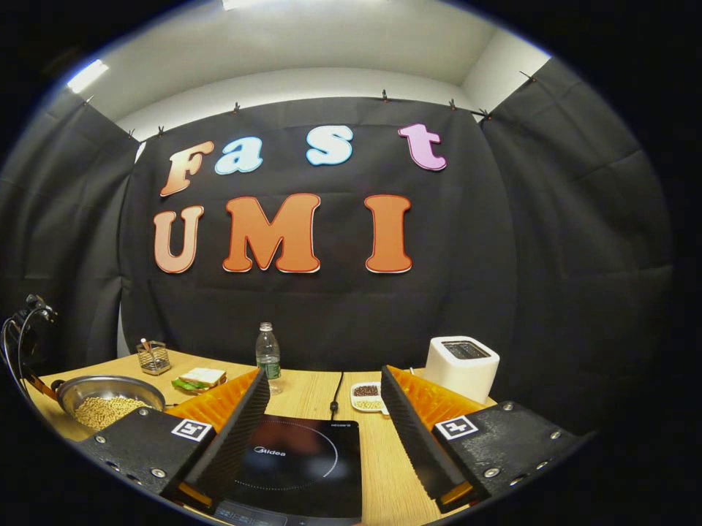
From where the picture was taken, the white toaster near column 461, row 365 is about 317 mm away.
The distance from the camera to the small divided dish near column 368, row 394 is 452 mm.
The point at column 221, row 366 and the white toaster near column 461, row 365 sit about 713 mm from each other.
